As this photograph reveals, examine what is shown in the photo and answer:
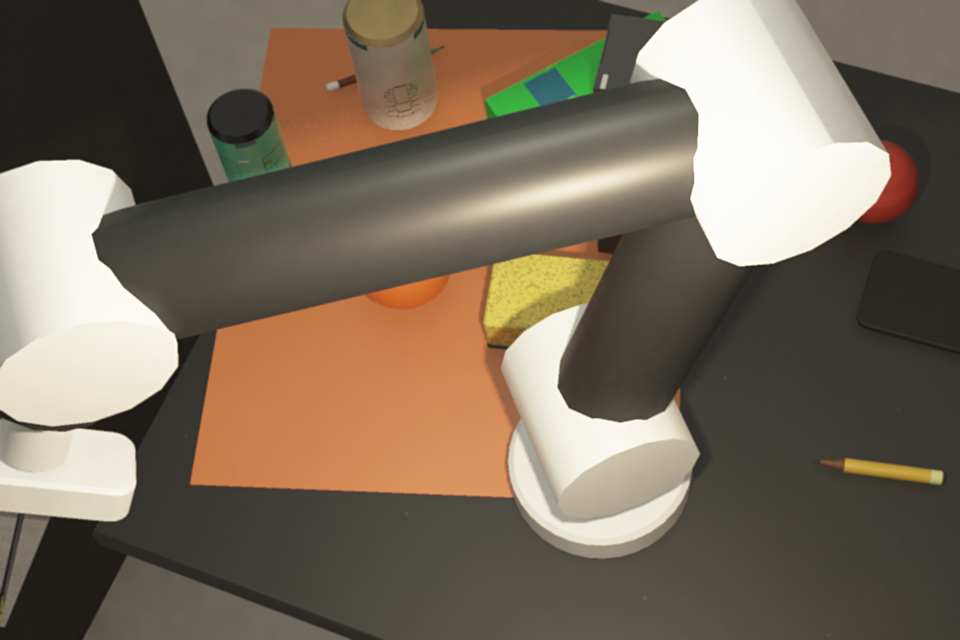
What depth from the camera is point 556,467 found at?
106.4cm

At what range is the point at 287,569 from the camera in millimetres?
1192

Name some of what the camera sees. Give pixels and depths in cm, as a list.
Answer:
- pen (885,470): 118.1 cm

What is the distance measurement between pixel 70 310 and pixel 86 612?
4.410ft

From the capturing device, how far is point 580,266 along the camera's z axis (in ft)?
4.103

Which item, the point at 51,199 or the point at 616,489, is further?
the point at 616,489

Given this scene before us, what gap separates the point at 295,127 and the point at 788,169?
0.666 meters

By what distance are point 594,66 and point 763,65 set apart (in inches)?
20.71

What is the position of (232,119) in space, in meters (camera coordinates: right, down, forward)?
(-0.191, -0.154, 1.230)

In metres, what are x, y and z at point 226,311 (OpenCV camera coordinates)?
(-0.139, -0.005, 0.879)

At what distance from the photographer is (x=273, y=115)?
123.4cm

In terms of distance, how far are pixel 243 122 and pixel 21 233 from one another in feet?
1.242

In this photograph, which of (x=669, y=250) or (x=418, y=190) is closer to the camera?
(x=418, y=190)

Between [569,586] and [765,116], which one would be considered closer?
[765,116]

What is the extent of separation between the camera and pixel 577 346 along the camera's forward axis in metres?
1.033

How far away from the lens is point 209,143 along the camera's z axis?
2.488 m

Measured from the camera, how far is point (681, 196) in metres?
0.852

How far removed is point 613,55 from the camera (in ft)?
3.687
